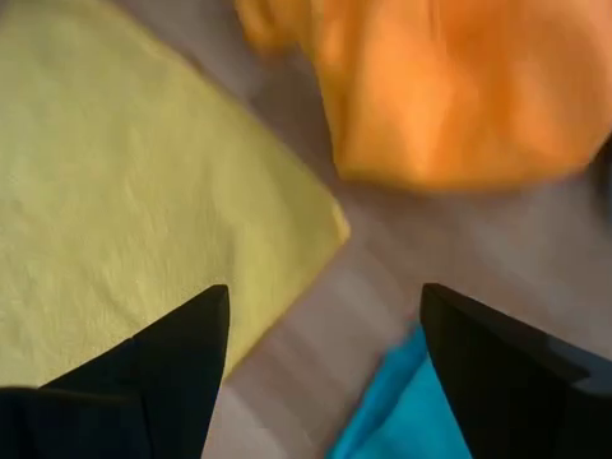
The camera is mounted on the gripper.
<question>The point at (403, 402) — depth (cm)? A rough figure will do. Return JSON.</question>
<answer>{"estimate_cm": 23}</answer>
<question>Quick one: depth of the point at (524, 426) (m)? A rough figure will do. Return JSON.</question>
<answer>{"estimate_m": 0.07}</answer>
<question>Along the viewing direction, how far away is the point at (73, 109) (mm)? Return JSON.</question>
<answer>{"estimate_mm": 284}</answer>
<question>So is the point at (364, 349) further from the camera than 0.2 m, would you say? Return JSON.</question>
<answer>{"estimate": true}</answer>
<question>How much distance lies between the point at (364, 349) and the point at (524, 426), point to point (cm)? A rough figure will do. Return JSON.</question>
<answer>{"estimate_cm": 18}</answer>
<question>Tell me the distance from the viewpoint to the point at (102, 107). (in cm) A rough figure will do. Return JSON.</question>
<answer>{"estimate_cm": 28}</answer>
